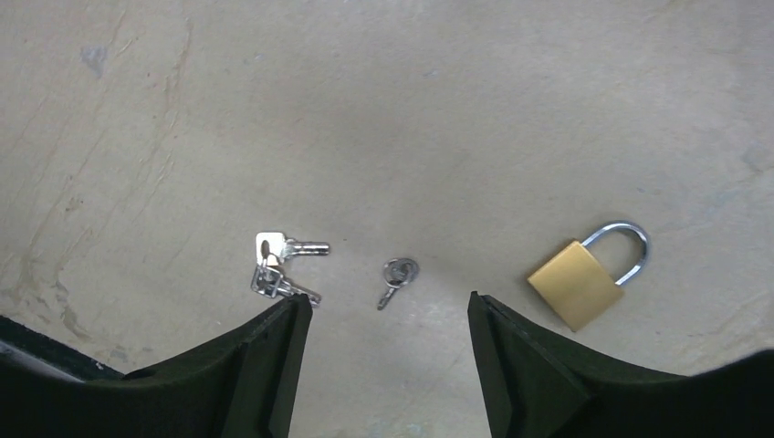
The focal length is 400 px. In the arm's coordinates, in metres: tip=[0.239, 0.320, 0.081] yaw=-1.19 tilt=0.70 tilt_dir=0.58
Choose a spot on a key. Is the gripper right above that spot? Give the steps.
Key: pixel (402, 268)
Going straight down, the gripper lands at: (410, 257)
Offset right in the picture ≈ -0.004 m
Offset up in the picture ≈ -0.006 m
Picture right, in the arm's axes = (cos(yaw), sin(yaw)) = (cos(-1.19), sin(-1.19)) = (0.372, -0.928)
Picture up, in the arm's axes = (-sin(yaw), cos(yaw)) = (0.928, 0.372)
Move = offset right × picture right + offset up × picture up = -0.004 × (0.372, -0.928) + (-0.006) × (0.928, 0.372) = (-0.007, 0.001) m
Target = tip + move = (0.239, 0.320) + (-0.007, 0.001) = (0.232, 0.321) m
Distance to move = √((-0.007)² + 0.001²) = 0.007 m
Lined up (within 0.02 m)? 0.007 < 0.02, so yes
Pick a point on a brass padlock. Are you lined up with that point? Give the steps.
Brass padlock: pixel (576, 286)
Going straight down, the gripper lands at: (410, 257)
Offset right in the picture ≈ 0.082 m
Offset up in the picture ≈ -0.009 m
Picture right, in the arm's axes = (cos(yaw), sin(yaw)) = (cos(-1.19), sin(-1.19)) = (0.372, -0.928)
Picture up, in the arm's axes = (-sin(yaw), cos(yaw)) = (0.928, 0.372)
Move = offset right × picture right + offset up × picture up = 0.082 × (0.372, -0.928) + (-0.009) × (0.928, 0.372) = (0.022, -0.079) m
Target = tip + move = (0.239, 0.320) + (0.022, -0.079) = (0.261, 0.241) m
Distance to move = √(0.022² + (-0.079)²) = 0.082 m
Lined up (within 0.02 m)? 0.082 ≥ 0.02, so no
